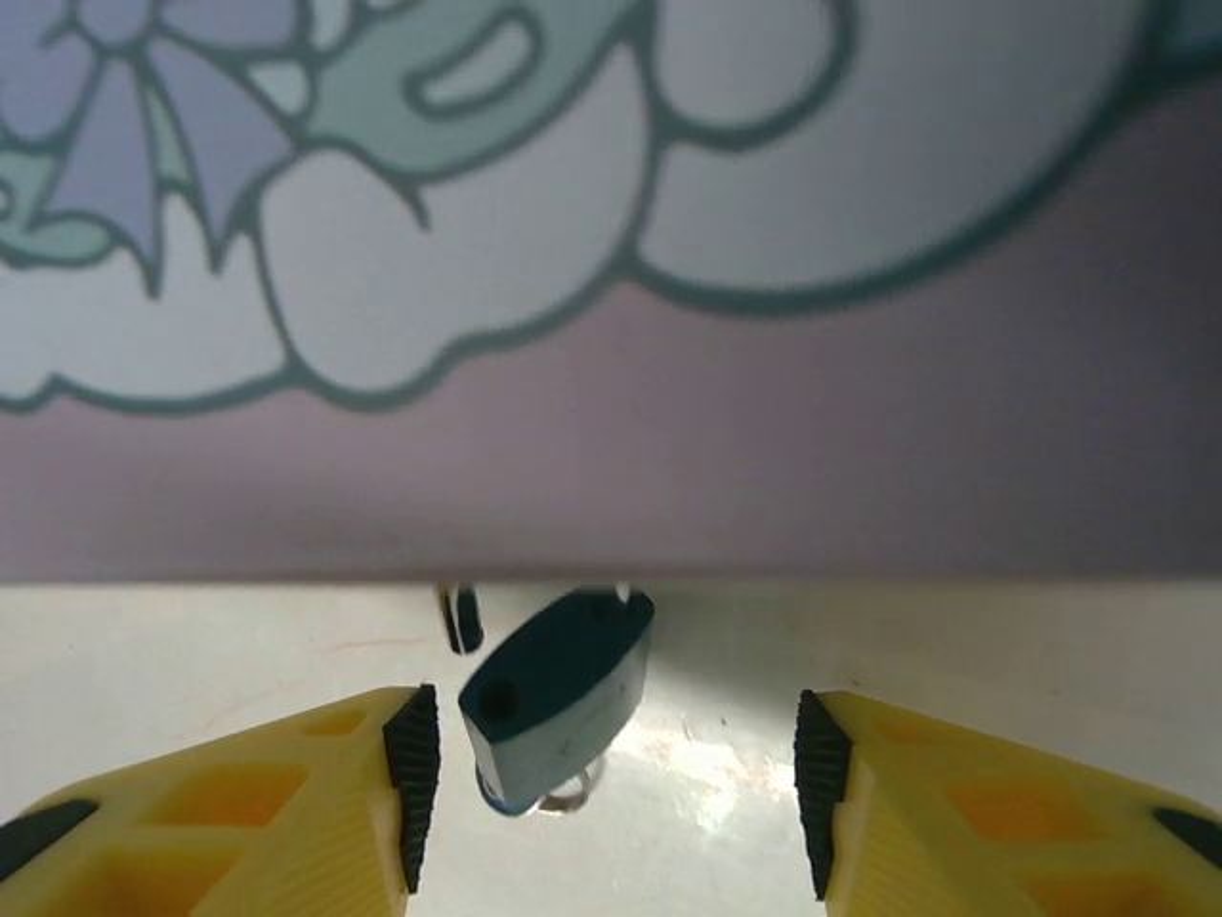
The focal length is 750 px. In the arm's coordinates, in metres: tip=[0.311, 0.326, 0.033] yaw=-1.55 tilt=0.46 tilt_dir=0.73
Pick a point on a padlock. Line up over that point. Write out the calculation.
Padlock: pixel (562, 673)
Spot straight below the gripper: (656, 670)
Offset right in the picture ≈ -0.004 m
Offset up in the picture ≈ 0.010 m
Picture right, in the arm's axes = (cos(yaw), sin(yaw)) = (cos(-1.55), sin(-1.55)) = (0.021, -1.000)
Picture up, in the arm's axes = (-sin(yaw), cos(yaw)) = (1.000, 0.021)
Move = offset right × picture right + offset up × picture up = -0.004 × (0.021, -1.000) + 0.010 × (1.000, 0.021) = (0.010, 0.004) m
New position = tip + move = (0.311, 0.326) + (0.010, 0.004) = (0.321, 0.330) m
Distance to move = √(0.010² + 0.004²) = 0.011 m
Lined up to begin with (within 0.02 m)? 0.011 < 0.02, so yes
